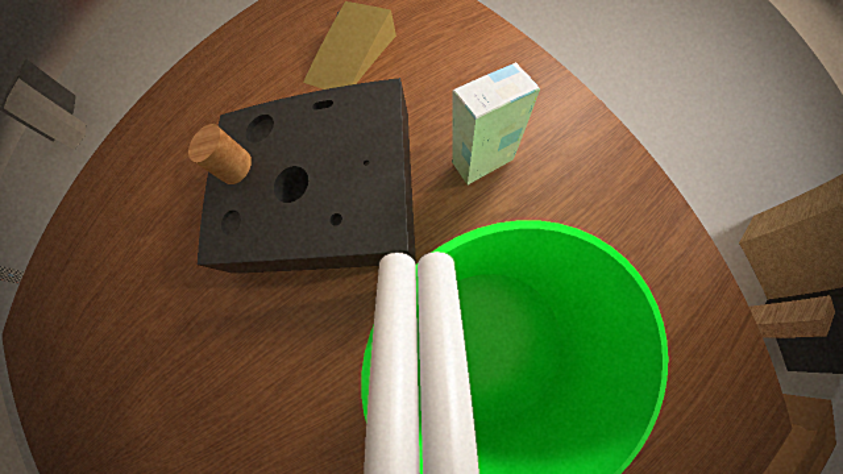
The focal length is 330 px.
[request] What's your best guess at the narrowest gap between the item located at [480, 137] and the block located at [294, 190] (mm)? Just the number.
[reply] 36
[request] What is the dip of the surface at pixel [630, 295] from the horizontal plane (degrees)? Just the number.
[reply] 90
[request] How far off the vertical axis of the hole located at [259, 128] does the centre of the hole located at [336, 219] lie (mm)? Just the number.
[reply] 117
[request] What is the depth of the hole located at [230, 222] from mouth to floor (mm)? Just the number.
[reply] 5
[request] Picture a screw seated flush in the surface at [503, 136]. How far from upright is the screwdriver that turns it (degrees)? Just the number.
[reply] 90
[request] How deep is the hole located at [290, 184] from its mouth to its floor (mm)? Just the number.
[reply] 28
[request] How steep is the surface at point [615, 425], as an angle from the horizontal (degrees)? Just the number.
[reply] 90
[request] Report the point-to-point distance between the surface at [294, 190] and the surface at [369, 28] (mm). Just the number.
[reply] 190
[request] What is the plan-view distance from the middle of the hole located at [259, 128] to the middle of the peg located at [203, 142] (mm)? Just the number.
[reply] 39
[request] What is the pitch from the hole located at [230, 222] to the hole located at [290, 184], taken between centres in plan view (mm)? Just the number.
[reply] 59
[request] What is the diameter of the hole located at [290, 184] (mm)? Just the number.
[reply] 30
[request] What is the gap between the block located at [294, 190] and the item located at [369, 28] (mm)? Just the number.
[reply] 30
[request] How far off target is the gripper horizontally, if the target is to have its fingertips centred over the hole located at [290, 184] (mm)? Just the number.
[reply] 128
